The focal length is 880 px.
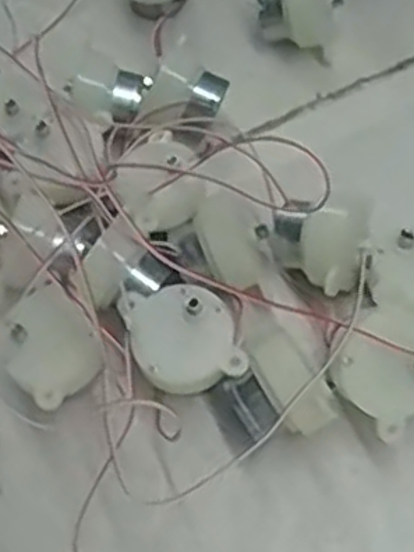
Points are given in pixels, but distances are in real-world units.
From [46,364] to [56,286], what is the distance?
0.03 m

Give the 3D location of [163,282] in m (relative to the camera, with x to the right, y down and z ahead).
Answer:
(-0.014, 0.002, 0.289)

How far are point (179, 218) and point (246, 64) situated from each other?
91mm

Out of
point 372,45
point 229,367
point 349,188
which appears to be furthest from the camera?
point 372,45

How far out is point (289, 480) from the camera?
280 mm

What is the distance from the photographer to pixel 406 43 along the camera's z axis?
0.36 metres

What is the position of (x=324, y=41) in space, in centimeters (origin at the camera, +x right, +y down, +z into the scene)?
(4.7, -9.5, 35.2)

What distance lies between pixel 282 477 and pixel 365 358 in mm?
46

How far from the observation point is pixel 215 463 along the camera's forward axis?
0.929 ft

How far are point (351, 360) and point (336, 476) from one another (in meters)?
0.04

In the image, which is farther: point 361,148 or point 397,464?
point 361,148

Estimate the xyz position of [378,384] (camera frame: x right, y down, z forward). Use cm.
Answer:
(5.1, 3.2, 26.9)

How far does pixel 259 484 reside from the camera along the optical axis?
11.01 inches

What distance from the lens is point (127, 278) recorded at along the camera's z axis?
0.29 m

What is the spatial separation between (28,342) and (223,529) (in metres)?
0.08

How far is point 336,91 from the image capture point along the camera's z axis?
1.146 feet

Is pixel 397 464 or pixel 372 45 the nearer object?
pixel 397 464

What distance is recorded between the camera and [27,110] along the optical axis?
316mm

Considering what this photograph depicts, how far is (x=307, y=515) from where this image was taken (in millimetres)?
276

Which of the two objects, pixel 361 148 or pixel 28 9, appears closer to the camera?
pixel 361 148

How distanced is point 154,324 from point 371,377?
0.222 feet

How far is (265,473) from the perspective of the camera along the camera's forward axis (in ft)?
0.92

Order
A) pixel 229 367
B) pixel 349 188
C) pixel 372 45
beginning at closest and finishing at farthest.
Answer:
pixel 229 367
pixel 349 188
pixel 372 45
